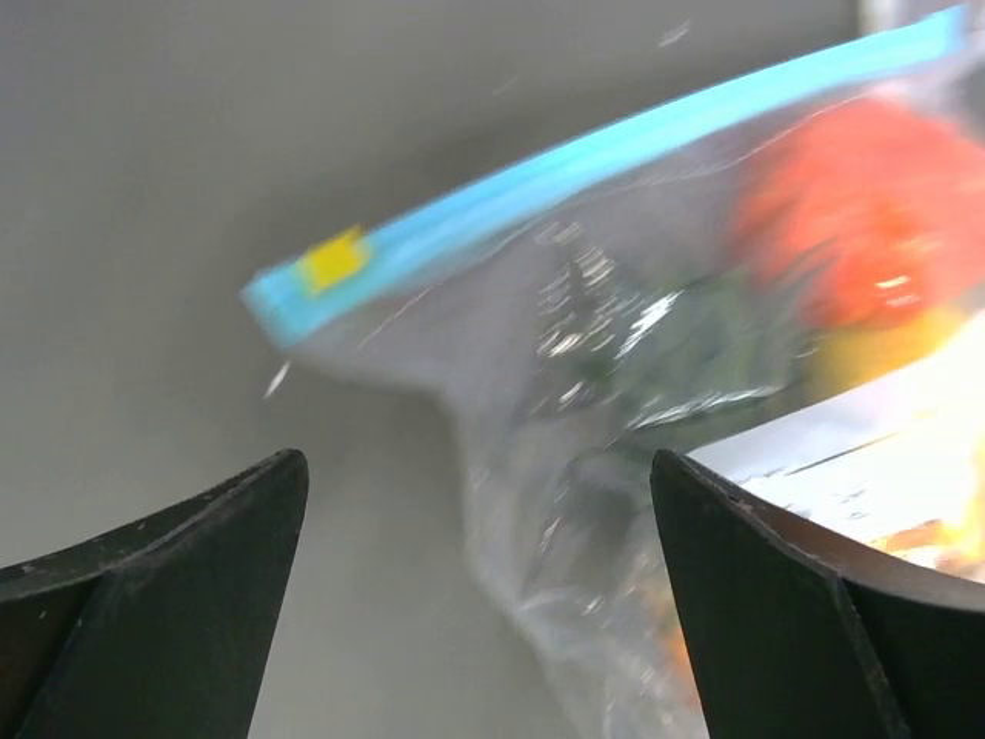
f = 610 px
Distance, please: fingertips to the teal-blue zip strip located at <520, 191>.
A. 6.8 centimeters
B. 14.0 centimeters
A
